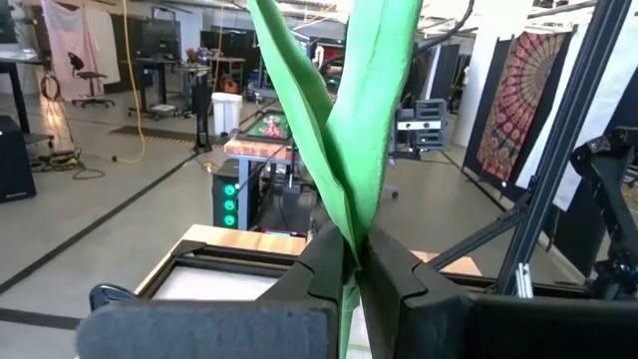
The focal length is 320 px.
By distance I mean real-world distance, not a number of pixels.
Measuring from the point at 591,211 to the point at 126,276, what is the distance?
10.018 feet

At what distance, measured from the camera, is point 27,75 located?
3881 millimetres

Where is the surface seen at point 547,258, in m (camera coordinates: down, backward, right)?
(0.624, -2.607, 1.850)

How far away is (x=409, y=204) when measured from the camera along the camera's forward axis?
3.308 meters

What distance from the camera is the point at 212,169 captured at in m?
3.693

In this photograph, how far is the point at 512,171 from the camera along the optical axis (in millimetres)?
3194

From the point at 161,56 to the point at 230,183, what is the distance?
419.7cm

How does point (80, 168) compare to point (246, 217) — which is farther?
point (80, 168)

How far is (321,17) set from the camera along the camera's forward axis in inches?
174.92

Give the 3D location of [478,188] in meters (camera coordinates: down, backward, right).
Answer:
(0.082, -3.923, 1.914)

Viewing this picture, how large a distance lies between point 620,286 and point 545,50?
2918 mm

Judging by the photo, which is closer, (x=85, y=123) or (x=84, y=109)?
(x=85, y=123)

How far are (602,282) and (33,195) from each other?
12.101ft

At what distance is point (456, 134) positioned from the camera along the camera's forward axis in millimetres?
5113

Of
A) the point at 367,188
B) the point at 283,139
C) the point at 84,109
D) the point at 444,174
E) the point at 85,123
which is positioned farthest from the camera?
the point at 84,109

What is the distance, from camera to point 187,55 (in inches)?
207.54

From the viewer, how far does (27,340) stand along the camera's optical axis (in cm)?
147.2

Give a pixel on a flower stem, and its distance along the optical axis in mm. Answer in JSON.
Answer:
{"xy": [351, 150], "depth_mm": 90}
